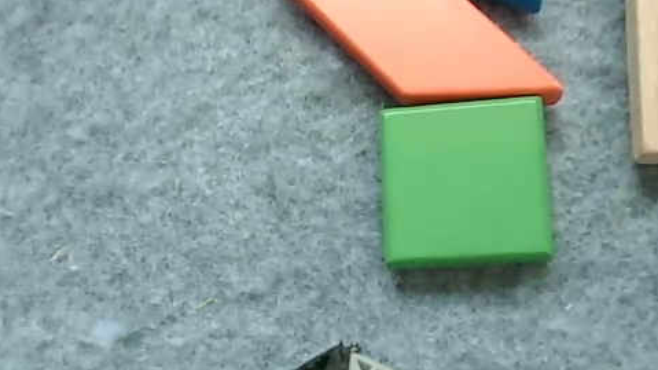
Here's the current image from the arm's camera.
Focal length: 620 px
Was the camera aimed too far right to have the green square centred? no
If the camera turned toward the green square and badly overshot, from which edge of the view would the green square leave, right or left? left
